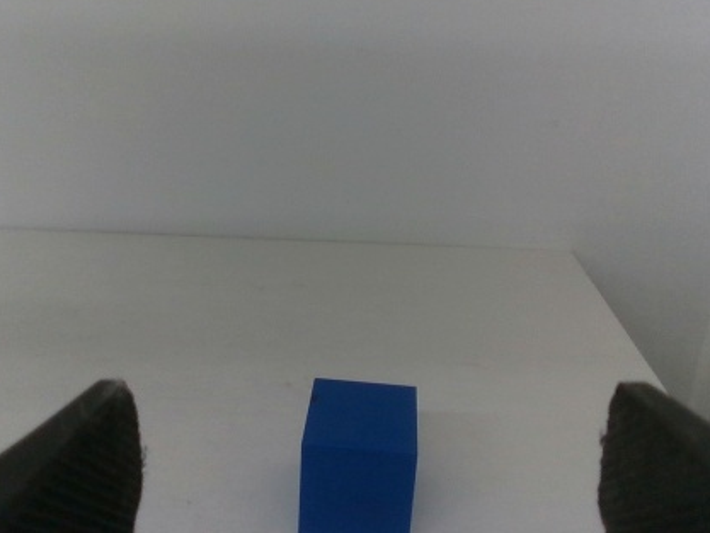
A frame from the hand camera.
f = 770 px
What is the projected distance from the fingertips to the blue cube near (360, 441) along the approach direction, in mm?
approx. 176 mm
